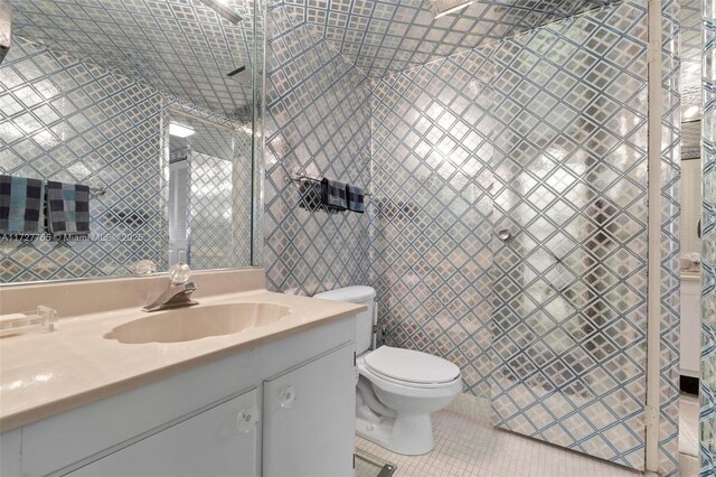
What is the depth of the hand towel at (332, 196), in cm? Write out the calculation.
Edges: (334, 180), (334, 210)
Physical size ≈ 17.6 cm
Size in pixels = 210 - 180 = 30 px
Focal length ≈ 330 px
Depth = focal length · physical size / size in pixels = 330 · 17.6 / 30 = 193.6 cm
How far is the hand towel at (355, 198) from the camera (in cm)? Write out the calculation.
Edges: (354, 185), (355, 212)
Physical size ≈ 17.3 cm
Size in pixels = √((355 - 354)² + (212 - 185)²) = 27 px
Depth = focal length · physical size / size in pixels = 330 · 17.3 / 27 = 211.4 cm
